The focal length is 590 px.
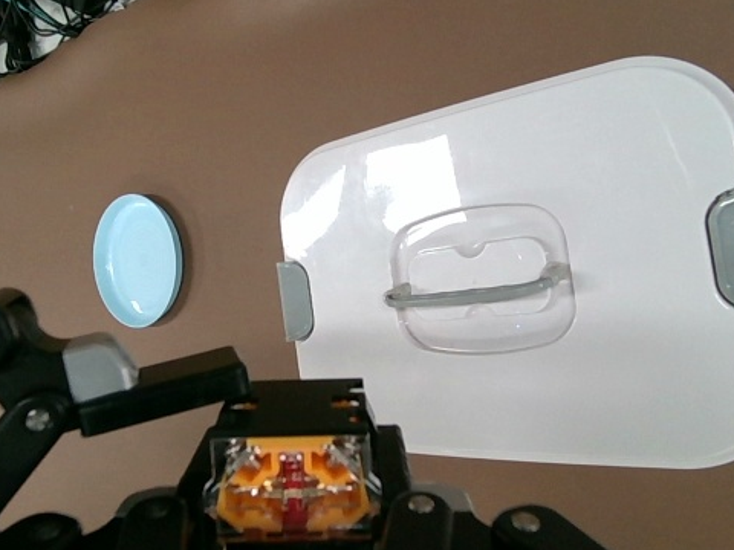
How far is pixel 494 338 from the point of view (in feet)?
1.295

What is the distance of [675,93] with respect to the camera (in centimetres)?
32.5

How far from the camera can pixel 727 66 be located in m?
0.440

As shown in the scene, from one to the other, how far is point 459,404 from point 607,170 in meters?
0.180

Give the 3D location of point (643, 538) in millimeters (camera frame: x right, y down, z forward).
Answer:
(225, 215, 502)

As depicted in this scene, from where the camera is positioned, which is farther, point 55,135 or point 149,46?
point 55,135

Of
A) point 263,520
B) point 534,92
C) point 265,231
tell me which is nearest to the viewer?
point 263,520

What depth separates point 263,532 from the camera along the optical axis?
0.396 ft

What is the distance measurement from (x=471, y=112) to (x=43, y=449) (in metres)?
0.322

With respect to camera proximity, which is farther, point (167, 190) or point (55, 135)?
point (55, 135)

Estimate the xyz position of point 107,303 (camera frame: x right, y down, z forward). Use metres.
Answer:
(-0.370, 0.040, 0.832)

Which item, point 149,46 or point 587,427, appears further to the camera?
point 149,46

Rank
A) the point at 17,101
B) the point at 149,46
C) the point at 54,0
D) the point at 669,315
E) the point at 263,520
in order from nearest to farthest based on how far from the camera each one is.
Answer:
the point at 263,520 → the point at 669,315 → the point at 149,46 → the point at 54,0 → the point at 17,101

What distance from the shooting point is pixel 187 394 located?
15.2 centimetres

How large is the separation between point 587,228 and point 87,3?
80.3 centimetres

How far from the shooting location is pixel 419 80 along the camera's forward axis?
570 millimetres

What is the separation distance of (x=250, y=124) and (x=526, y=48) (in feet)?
1.083

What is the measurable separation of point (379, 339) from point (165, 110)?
1.650 ft

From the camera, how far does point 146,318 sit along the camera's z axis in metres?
0.803

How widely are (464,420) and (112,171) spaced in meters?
0.656

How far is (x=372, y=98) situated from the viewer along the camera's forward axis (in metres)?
0.599

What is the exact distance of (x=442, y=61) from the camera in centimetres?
55.6

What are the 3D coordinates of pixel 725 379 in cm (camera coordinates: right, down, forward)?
(19.2, 5.6, 32.7)
